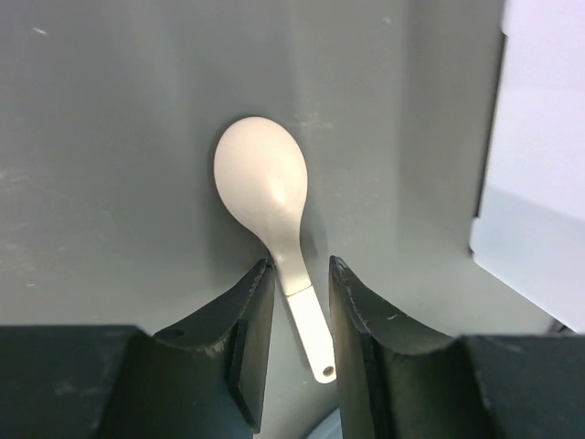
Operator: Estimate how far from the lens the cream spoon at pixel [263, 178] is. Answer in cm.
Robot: 12.4cm, roughly.
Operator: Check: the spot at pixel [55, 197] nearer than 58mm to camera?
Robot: No.
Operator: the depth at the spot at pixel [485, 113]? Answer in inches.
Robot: Roughly 6.3in from the viewpoint.
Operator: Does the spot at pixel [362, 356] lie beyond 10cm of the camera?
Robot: No.
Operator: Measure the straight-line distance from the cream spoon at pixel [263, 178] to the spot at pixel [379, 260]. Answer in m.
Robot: ~0.077m
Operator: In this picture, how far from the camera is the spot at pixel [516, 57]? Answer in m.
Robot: I'd say 0.142m.
